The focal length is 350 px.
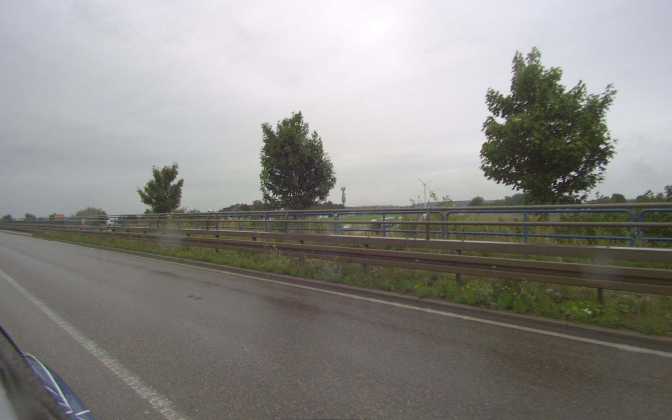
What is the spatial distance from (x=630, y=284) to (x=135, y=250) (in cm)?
1493

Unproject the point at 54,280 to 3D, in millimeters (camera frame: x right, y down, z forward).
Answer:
(-6422, 1627, 8111)

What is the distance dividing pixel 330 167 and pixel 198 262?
1094cm

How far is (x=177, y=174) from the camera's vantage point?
34.2 m

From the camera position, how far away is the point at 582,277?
4.68 meters

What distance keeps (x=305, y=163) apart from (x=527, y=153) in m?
10.8

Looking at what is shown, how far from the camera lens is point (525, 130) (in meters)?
10.2

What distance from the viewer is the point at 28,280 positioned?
27.0 feet

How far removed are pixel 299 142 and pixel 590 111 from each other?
463 inches

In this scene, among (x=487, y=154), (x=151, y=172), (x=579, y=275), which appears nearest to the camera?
(x=579, y=275)

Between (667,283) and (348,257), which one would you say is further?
(348,257)

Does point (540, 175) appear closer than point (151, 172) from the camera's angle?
Yes

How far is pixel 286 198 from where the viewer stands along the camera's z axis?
18.8 meters

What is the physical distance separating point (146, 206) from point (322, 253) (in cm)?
2983

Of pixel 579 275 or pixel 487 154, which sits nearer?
pixel 579 275

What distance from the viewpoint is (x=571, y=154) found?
955cm

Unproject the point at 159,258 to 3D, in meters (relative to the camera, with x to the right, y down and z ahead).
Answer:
(-5.80, 1.62, 11.84)

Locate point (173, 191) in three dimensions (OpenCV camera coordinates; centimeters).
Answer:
(-1540, -167, 3410)

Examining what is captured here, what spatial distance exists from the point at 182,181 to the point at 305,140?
19.4 meters

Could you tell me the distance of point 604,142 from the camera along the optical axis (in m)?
10.0

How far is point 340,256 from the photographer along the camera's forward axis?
734 centimetres

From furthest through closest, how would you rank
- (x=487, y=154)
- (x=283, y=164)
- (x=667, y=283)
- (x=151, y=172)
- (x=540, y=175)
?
(x=151, y=172), (x=283, y=164), (x=487, y=154), (x=540, y=175), (x=667, y=283)

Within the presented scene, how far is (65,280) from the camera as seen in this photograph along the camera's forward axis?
8.21m
